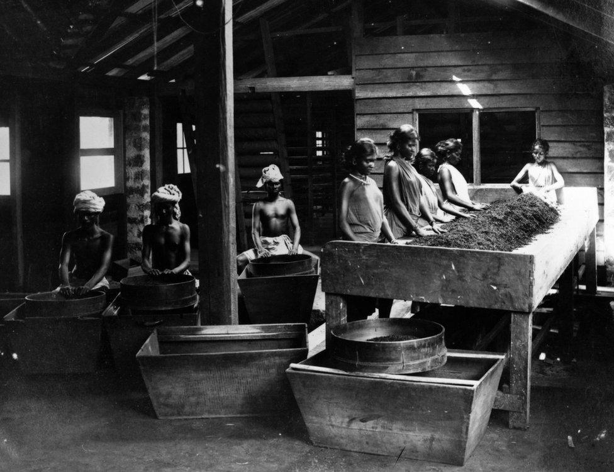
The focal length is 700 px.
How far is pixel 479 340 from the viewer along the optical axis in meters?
6.03

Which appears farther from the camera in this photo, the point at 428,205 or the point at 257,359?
the point at 428,205

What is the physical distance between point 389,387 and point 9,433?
2.59 m

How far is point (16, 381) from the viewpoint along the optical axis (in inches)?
228

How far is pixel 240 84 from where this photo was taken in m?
11.0

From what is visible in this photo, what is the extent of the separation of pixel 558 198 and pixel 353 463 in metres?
7.13

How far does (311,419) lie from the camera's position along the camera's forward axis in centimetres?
434

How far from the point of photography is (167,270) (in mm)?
6219

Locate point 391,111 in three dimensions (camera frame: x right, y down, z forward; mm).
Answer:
(1301, -1920, 10836)

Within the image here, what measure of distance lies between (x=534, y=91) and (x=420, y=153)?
334 centimetres

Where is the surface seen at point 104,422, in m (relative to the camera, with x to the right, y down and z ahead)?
(-1.40, 1.29, 4.88)

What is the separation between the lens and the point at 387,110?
10.9 m

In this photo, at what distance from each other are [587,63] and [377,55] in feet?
9.95

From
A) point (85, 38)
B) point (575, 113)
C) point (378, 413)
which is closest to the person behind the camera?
point (378, 413)

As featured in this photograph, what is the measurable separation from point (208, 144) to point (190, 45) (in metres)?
6.77

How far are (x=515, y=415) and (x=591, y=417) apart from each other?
65 centimetres

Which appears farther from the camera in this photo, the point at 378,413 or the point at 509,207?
the point at 509,207

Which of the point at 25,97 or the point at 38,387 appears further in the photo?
the point at 25,97

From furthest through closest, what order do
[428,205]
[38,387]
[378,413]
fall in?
1. [428,205]
2. [38,387]
3. [378,413]

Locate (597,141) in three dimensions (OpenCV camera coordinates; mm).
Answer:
(4159, -1356, 10094)

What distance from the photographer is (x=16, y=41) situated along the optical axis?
8039 millimetres

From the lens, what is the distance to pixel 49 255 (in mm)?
9328

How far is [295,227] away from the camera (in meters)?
7.70
